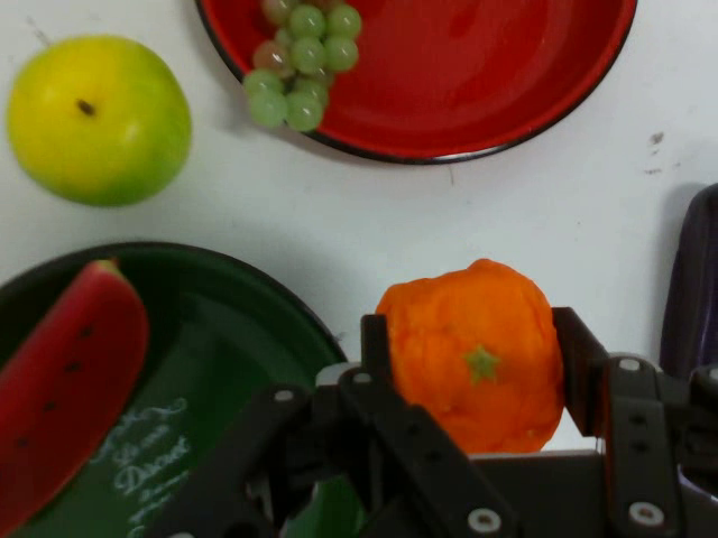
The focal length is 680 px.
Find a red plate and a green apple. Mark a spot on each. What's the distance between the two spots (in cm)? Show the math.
Red plate: pixel (471, 66), depth ≈ 38.0 cm
Green apple: pixel (98, 120), depth ≈ 29.2 cm
Offset in the image plane ≈ 18.1 cm
Depth offset = 38.0 - 29.2 = 8.8 cm
Total distance = sqrt(offset in the image plane^2 + depth offset^2) = sqrt(18.1^2 + 8.8^2) = 20.1 cm
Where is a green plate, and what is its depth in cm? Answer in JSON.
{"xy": [224, 346], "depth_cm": 33.8}
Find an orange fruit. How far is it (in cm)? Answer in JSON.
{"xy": [476, 353], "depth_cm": 17.0}
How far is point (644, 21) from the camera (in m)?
0.406
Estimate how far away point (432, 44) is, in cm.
38.0
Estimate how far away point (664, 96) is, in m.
0.398
